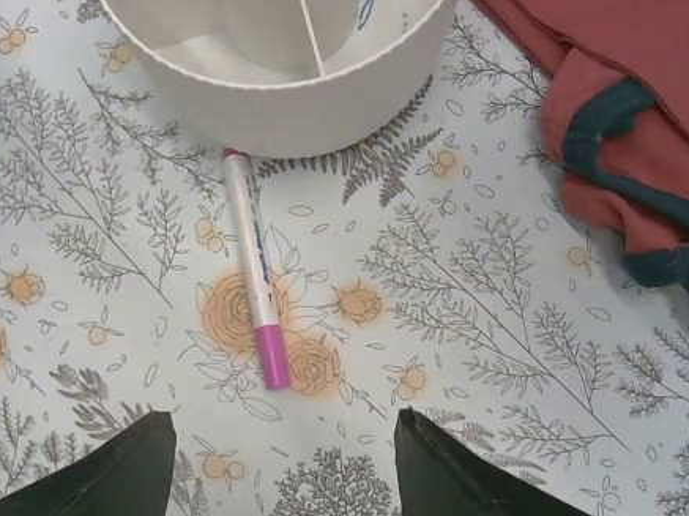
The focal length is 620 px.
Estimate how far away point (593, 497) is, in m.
0.286
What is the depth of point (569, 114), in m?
0.275
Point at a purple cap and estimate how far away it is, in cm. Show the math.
Location: (273, 355)
Edges: (266, 325), (279, 389)
Apparent span = √((279 − 266)² + (389 − 325)²) = 65 px
Physical span ≈ 3.1 cm
Distance from the camera = focal length × physical span ÷ apparent span = 620 × 3.1 ÷ 65 = 29.6 cm
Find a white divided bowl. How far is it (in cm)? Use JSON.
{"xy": [286, 59], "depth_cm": 27.6}
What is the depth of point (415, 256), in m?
0.303
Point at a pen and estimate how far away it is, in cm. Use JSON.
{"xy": [242, 182], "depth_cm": 30.1}
